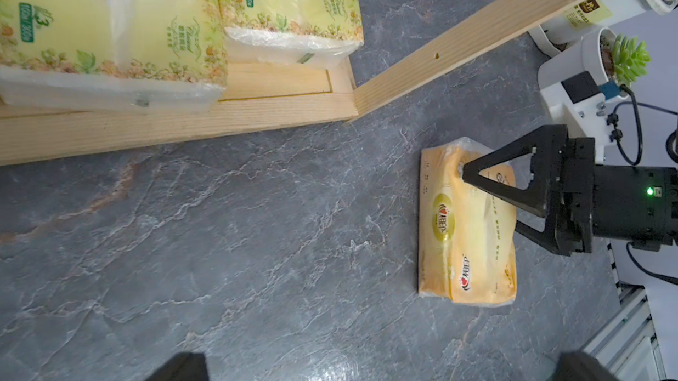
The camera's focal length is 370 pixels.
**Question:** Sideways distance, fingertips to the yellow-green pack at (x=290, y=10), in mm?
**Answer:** left: 51

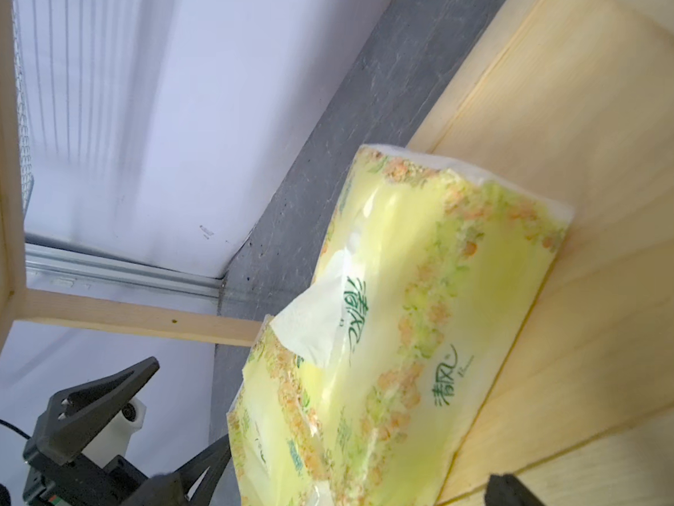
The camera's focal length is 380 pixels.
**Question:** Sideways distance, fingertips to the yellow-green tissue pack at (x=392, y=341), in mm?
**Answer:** right: 22

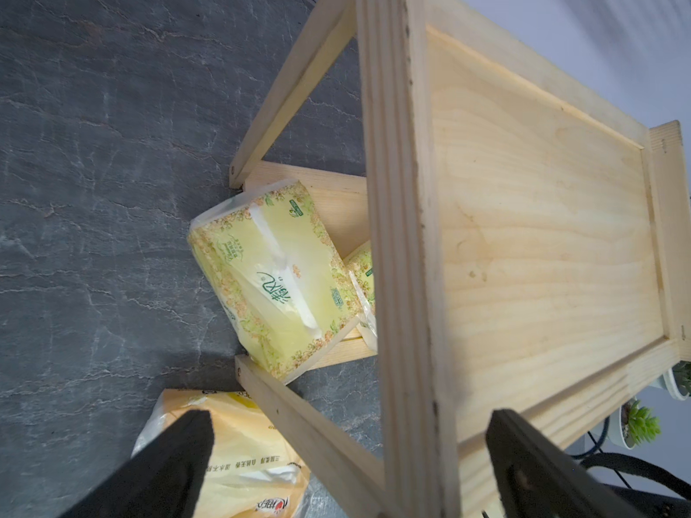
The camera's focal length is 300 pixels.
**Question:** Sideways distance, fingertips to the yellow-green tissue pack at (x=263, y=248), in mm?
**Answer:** left: 60

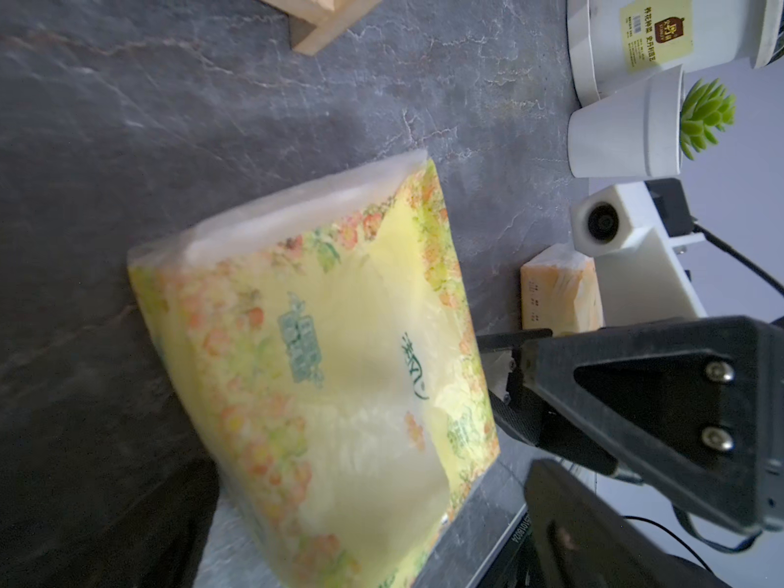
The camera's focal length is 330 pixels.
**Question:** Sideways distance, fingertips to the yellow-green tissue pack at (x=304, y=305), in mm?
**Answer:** left: 15

